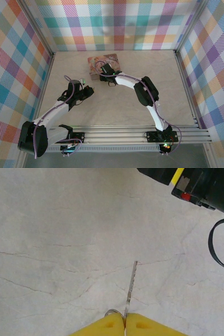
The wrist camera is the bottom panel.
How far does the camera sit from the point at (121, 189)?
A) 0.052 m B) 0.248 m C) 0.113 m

B

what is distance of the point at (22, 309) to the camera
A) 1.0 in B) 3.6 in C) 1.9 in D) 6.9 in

D

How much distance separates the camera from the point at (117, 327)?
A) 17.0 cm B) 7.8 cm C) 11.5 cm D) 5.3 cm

B

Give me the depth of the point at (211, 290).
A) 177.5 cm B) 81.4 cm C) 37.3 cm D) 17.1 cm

C

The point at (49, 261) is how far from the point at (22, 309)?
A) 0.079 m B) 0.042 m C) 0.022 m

B

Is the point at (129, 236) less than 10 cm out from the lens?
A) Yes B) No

B

